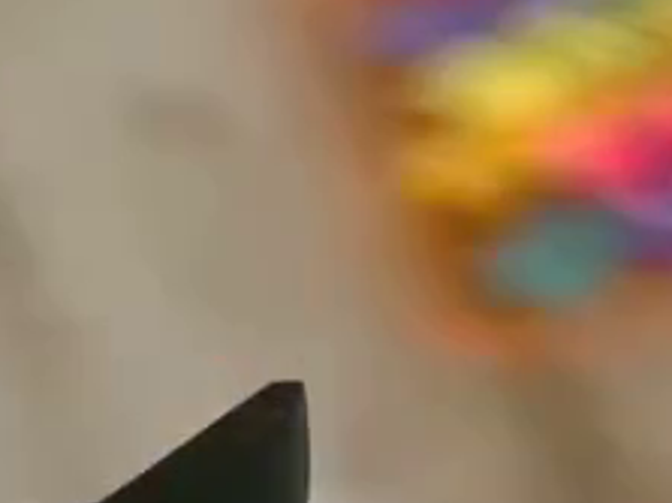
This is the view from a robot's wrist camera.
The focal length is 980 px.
Q1. Is the camera more than 10 centimetres away from the point at x=194, y=260? Answer yes or no.
A1. Yes.

Q2. When you look at this photo, can you tell me which of the two, the point at x=589, y=197 or the point at x=152, y=97, is positioned farther away from the camera that took it?
A2. the point at x=152, y=97

Q3. Checking: how far is the point at x=492, y=242 from my camera right now? A rough figure will do.
A3. It's 25 centimetres away.

Q4. please estimate depth for the point at x=236, y=73
A rough figure will do.
A4. About 28 centimetres.

Q5. Work out how far the point at x=381, y=7 is from the camera's viewpoint. A rough figure will do.
A5. Roughly 26 centimetres.

